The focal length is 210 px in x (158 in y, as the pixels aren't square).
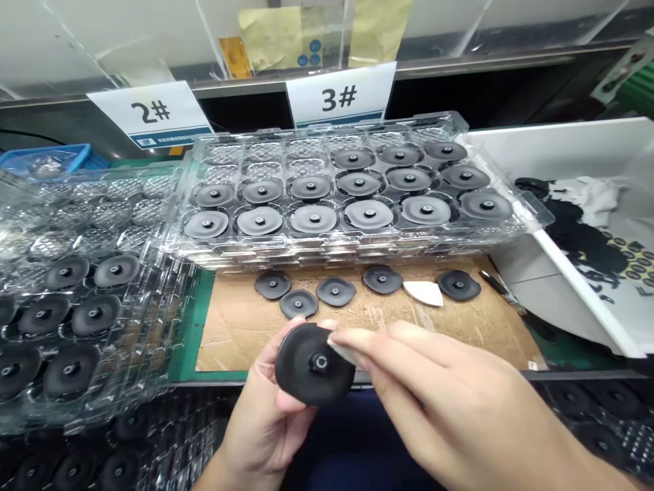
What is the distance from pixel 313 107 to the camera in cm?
46.2

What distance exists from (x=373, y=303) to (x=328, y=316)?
0.263 feet

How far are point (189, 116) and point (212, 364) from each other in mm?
653

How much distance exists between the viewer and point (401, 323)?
13.6 centimetres

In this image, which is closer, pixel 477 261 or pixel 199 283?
pixel 199 283

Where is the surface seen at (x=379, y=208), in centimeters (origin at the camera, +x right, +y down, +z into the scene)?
(7.0, -6.7, 29.9)

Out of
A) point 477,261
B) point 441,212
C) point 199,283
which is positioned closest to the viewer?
point 441,212

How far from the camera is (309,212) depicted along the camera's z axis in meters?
0.294

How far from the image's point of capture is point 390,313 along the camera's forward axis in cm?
36.2

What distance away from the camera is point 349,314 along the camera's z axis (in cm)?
35.5

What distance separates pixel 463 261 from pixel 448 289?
84mm

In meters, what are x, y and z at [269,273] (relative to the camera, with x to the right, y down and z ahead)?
(-0.104, 0.067, 0.372)

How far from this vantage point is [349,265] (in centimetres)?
38.2

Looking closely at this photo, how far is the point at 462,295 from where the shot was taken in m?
0.369

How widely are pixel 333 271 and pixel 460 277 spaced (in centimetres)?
21.2

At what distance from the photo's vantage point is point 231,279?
37.6 centimetres

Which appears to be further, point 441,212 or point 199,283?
point 199,283

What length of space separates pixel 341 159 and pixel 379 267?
0.822 ft

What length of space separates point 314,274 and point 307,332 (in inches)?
9.13

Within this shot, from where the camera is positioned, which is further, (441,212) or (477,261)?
(477,261)

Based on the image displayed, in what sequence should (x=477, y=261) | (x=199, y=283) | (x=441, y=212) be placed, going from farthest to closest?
(x=477, y=261), (x=199, y=283), (x=441, y=212)

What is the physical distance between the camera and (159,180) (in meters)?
0.367

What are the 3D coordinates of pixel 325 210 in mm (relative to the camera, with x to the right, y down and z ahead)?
(-3, -64, 294)
